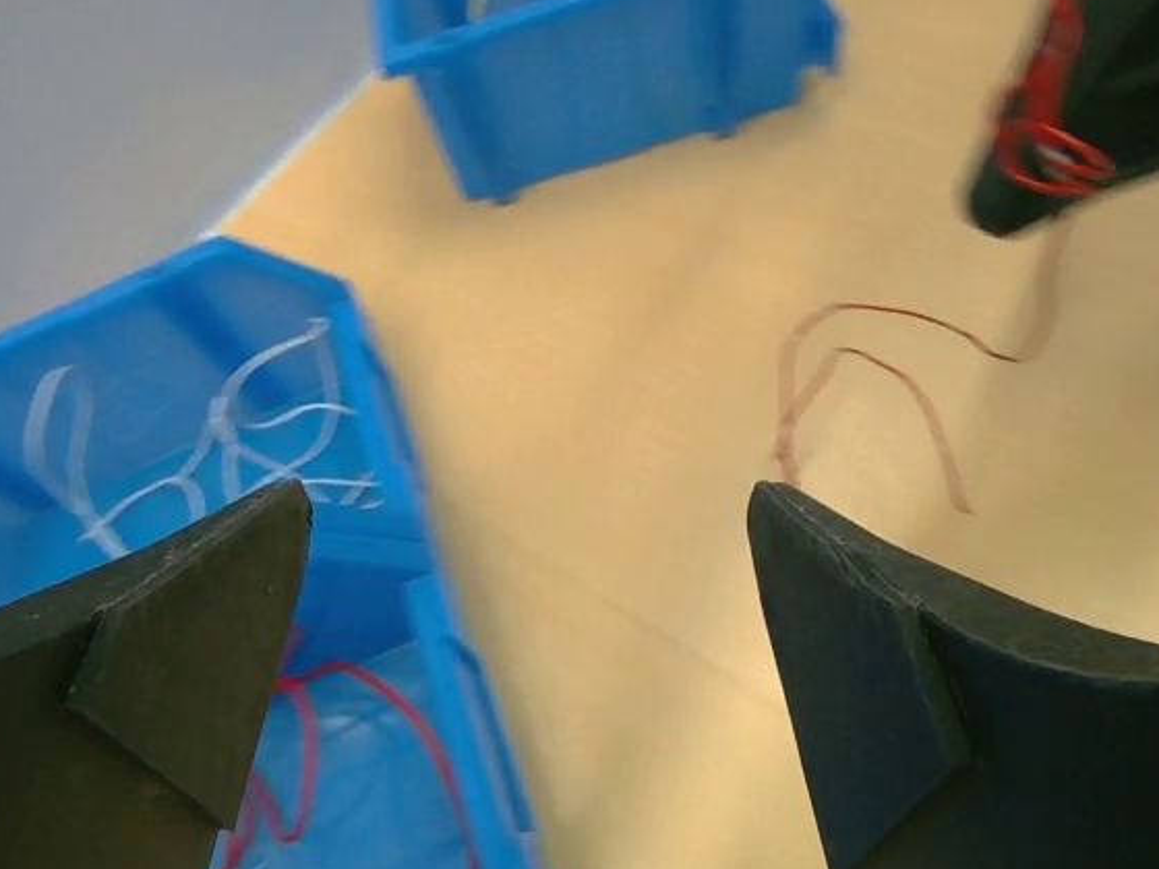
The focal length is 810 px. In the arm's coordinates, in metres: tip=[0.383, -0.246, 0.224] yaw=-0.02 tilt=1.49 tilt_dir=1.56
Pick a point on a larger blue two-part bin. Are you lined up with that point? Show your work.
Larger blue two-part bin: at (63, 443)
Going straight down, the gripper lands at: (662, 738)
Offset right in the picture ≈ -0.278 m
Offset up in the picture ≈ 0.140 m
Picture right, in the arm's axes = (cos(yaw), sin(yaw)) = (cos(-0.02), sin(-0.02)) = (1.000, -0.020)
Picture up, in the arm's axes = (-sin(yaw), cos(yaw)) = (0.020, 1.000)
Move = offset right × picture right + offset up × picture up = -0.278 × (1.000, -0.020) + 0.140 × (0.020, 1.000) = (-0.275, 0.146) m
New position = tip + move = (0.383, -0.246) + (-0.275, 0.146) = (0.108, -0.100) m
Distance to move = √((-0.275)² + 0.146²) = 0.311 m
Lined up (within 0.02 m)? 0.311 ≥ 0.02, so no
